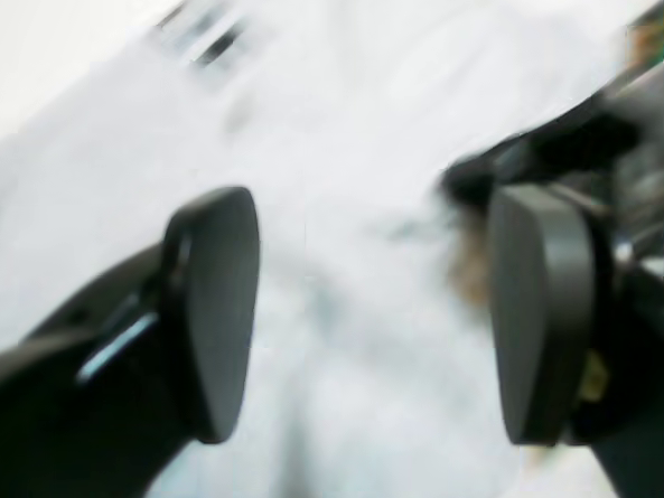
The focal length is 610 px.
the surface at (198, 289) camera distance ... 9 cm
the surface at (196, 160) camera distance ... 23 cm
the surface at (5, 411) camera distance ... 7 cm
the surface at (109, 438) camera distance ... 8 cm
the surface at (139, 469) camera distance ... 9 cm
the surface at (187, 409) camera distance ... 10 cm
